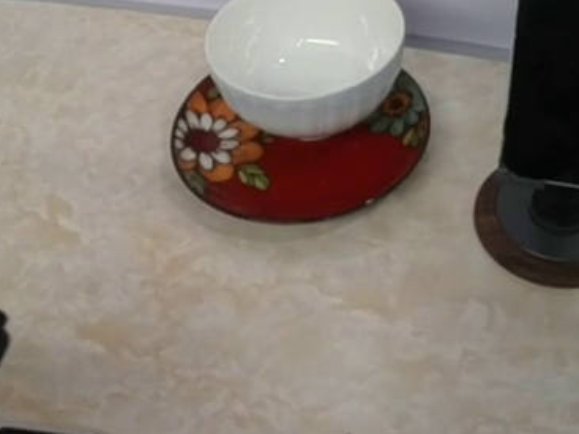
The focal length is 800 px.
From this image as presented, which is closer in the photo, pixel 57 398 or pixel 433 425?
pixel 433 425

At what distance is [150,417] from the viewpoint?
1.301ft

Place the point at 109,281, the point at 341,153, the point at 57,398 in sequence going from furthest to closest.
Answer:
the point at 341,153 > the point at 109,281 > the point at 57,398

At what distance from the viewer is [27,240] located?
0.482 m

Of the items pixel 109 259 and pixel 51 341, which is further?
pixel 109 259

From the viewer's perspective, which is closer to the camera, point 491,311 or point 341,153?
point 491,311

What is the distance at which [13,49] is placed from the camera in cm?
61.4

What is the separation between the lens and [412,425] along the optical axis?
0.380 meters

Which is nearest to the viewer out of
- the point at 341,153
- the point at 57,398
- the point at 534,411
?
the point at 534,411

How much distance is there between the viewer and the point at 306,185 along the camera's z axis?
0.475 metres

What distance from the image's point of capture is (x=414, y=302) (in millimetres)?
425

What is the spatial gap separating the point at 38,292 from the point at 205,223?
0.107 metres

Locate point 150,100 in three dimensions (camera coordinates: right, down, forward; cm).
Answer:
(-9.7, -8.2, 55.4)

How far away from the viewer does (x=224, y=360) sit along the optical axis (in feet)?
1.360

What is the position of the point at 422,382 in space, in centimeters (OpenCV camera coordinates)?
(6.6, 8.2, 39.4)

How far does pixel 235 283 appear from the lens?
0.445m

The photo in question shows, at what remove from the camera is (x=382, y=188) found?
1.494ft

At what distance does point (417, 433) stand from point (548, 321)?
93mm

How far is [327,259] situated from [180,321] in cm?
8.8

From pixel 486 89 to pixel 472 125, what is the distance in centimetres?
3.6

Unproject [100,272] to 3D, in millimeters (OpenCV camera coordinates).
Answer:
(-110, 32, 460)

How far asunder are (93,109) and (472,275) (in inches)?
11.32

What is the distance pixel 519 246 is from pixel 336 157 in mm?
124
